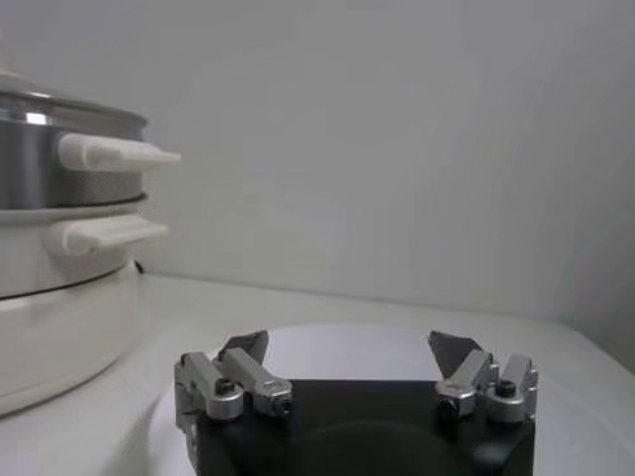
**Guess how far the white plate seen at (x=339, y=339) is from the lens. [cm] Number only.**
41.6

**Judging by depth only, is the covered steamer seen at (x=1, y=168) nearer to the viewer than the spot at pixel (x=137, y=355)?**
Yes

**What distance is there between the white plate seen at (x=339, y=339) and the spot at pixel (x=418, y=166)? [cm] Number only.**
28.1

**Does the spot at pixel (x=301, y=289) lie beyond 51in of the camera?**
No

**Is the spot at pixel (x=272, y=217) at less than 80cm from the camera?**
Yes

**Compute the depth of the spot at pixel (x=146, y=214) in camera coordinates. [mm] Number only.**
652

